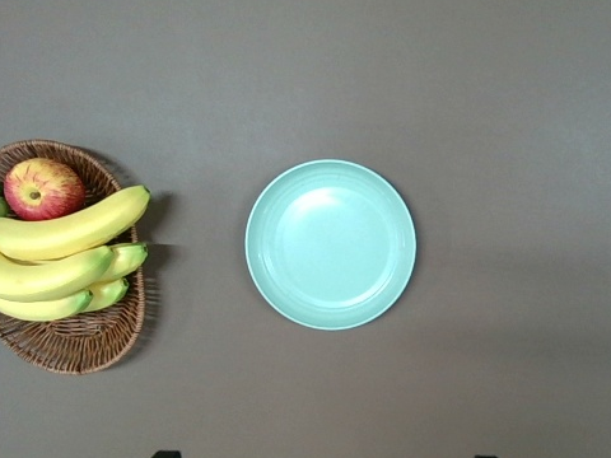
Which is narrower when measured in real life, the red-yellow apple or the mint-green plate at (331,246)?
red-yellow apple
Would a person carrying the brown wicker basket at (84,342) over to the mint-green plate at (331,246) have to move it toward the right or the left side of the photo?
right
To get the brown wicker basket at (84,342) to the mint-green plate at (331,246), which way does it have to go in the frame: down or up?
up
